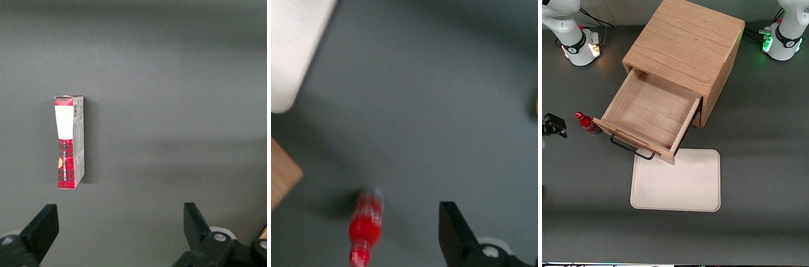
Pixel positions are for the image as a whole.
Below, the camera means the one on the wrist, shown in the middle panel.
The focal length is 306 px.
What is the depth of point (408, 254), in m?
0.604
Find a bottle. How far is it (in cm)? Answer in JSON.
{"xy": [366, 228], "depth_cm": 46.0}
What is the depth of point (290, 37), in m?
0.565
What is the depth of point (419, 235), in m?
0.597
